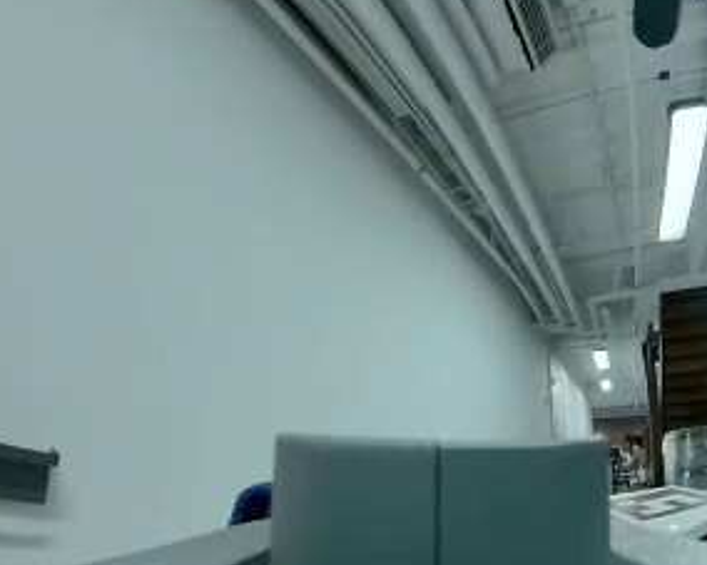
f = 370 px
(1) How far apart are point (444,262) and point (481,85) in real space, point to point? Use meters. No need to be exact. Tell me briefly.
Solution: My estimate is 1.0 m.
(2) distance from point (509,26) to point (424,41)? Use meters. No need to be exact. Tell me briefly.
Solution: It comes to 0.3 m.
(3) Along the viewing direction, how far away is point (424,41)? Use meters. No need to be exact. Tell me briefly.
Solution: I'd estimate 1.3 m.
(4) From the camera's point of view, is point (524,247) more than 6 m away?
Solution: No.
